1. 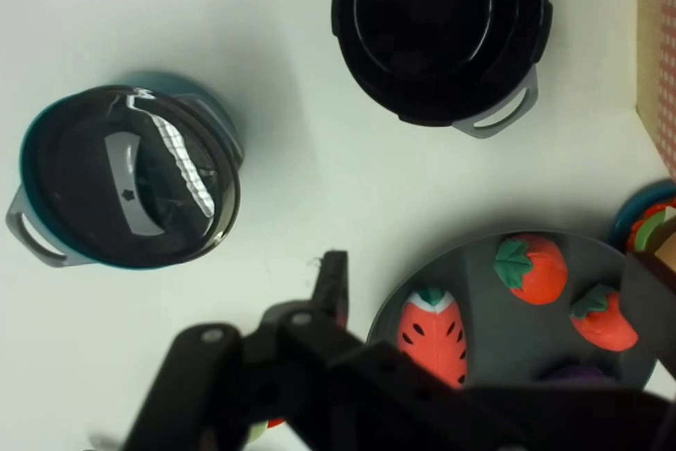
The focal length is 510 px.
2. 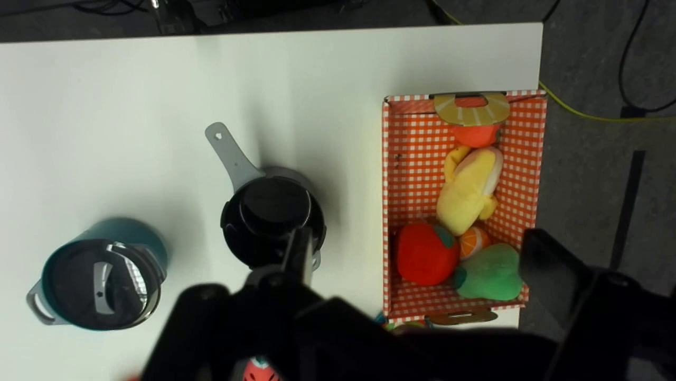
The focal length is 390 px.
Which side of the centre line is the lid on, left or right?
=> left
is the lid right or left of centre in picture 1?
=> left
